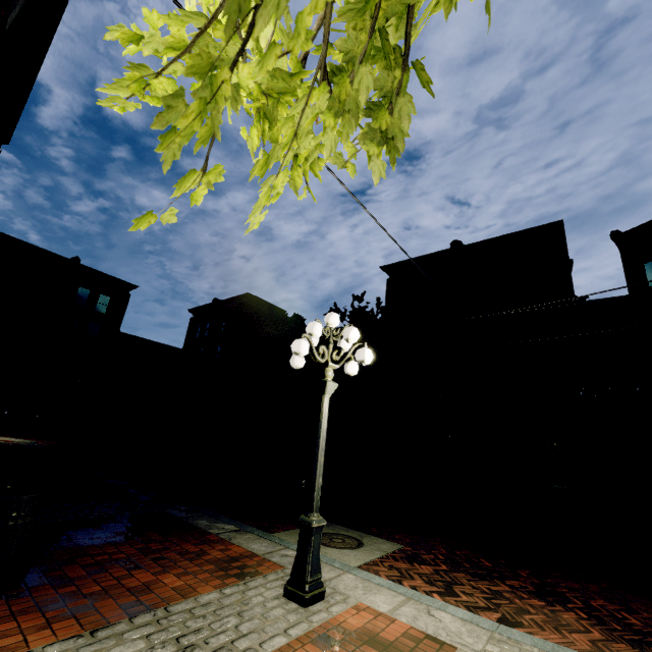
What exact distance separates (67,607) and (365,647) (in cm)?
301

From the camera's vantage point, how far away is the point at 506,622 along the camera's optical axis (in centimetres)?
417

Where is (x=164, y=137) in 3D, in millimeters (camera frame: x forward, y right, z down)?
(685, -339, -397)

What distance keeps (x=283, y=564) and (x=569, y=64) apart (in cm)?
10488

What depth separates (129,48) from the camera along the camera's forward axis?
1020 mm

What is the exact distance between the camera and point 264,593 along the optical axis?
3.94 metres

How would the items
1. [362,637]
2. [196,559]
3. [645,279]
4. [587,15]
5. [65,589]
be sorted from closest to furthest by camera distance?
[362,637], [65,589], [196,559], [645,279], [587,15]

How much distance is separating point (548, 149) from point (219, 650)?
334 feet

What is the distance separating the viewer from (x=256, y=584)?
4.15m

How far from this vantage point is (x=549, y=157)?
77.1 meters

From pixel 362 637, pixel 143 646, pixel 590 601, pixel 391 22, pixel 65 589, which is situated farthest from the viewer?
pixel 590 601

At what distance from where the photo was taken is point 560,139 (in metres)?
75.3

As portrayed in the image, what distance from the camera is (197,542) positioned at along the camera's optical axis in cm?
546

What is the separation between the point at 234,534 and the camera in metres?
6.00

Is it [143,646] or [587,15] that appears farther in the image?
[587,15]

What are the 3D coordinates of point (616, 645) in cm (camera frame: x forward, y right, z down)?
(392, 350, 384)

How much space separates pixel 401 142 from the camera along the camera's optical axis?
1.15 meters

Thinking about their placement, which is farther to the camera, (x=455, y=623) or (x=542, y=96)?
(x=542, y=96)

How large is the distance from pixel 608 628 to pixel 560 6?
10776 cm

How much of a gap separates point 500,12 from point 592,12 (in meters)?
18.8

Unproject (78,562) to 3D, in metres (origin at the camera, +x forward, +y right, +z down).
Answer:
(4.27, -3.24, 3.10)

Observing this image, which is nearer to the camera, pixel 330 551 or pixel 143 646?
pixel 143 646

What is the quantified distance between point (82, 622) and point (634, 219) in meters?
96.0
